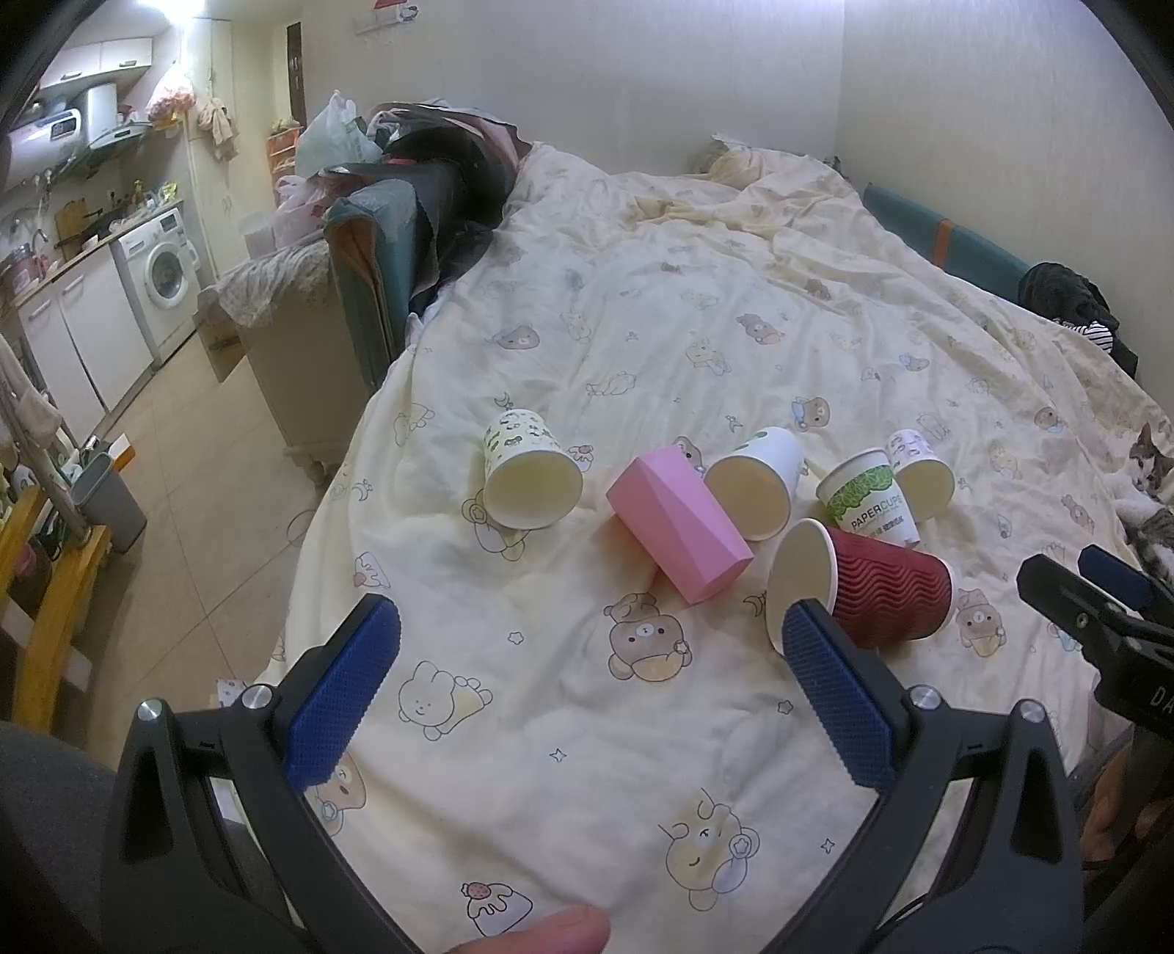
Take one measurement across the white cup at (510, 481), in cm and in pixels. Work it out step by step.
True span: about 6.6 cm
Edges: (483, 503), (559, 445)
Apparent span = sqrt((559 - 483)^2 + (503 - 445)^2) = 96 px
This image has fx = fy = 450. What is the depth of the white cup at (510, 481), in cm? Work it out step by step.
Distance from the camera = focal length * true span / apparent span = 450 * 6.6 / 96 = 30.9 cm
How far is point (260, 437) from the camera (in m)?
1.15
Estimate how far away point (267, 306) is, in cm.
58.0
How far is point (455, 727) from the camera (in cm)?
20.3
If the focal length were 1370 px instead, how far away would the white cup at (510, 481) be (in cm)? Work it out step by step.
Distance from the camera = focal length * true span / apparent span = 1370 * 6.6 / 96 = 94.2 cm
